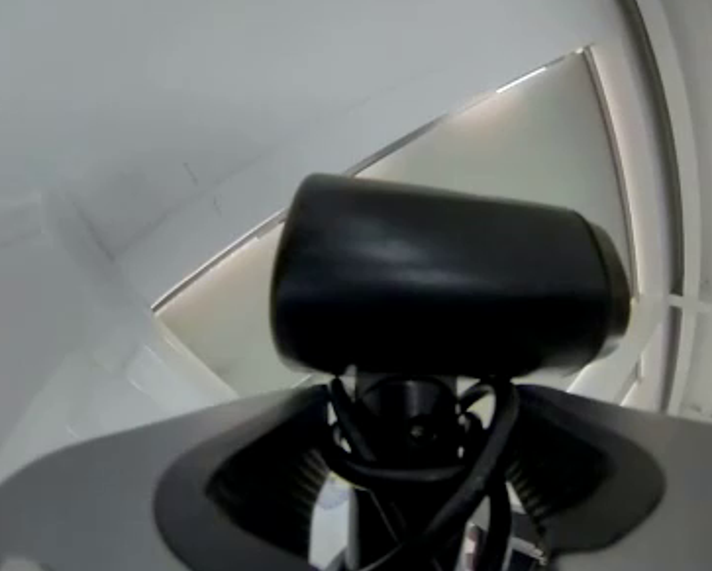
camera proximity the surface at (573, 116) vs the surface at (293, 46): the surface at (293, 46)
the surface at (285, 63) depth value: 430 mm
range the surface at (293, 46) to the surface at (159, 146): 282 mm
distance camera to the surface at (414, 20): 471 mm
measured distance the surface at (285, 63) to the surface at (414, 20): 304 mm
the surface at (159, 146) depth value: 407 mm
